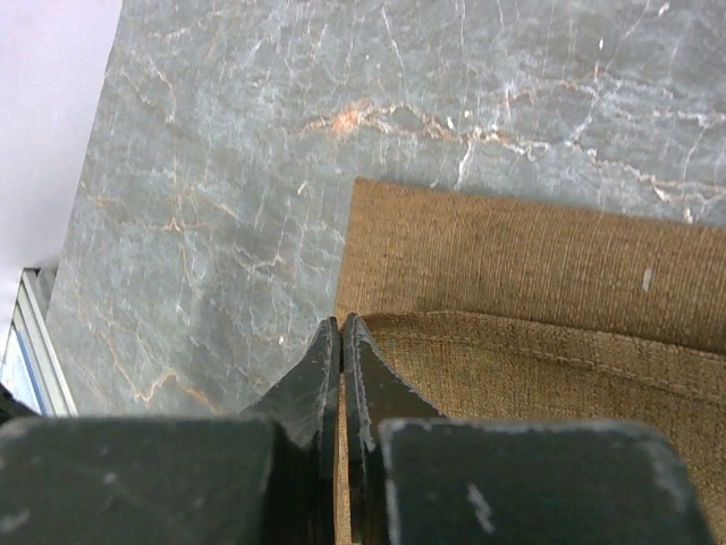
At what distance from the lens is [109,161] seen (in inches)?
14.63

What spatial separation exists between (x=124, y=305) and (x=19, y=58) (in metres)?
0.241

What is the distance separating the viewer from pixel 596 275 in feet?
0.449

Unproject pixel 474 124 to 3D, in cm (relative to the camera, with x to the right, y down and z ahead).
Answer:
(3.8, -5.0, 16.7)

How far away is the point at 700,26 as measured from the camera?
126 mm

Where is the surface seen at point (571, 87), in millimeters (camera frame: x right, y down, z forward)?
(62, -55, 146)

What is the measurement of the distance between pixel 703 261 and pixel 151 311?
11.96 inches

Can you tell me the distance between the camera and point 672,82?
0.425 ft

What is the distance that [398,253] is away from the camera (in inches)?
7.18

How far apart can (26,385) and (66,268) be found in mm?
173

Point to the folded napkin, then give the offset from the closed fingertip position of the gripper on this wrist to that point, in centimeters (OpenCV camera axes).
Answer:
(609, 274), offset (7.3, -1.7, -1.5)

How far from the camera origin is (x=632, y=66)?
136 mm

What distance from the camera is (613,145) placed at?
0.455ft

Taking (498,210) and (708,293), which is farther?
(498,210)

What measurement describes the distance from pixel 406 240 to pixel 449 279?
0.023 metres

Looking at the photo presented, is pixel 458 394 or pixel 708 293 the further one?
pixel 458 394

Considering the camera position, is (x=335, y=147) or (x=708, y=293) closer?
(x=708, y=293)

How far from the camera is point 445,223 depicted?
170 mm
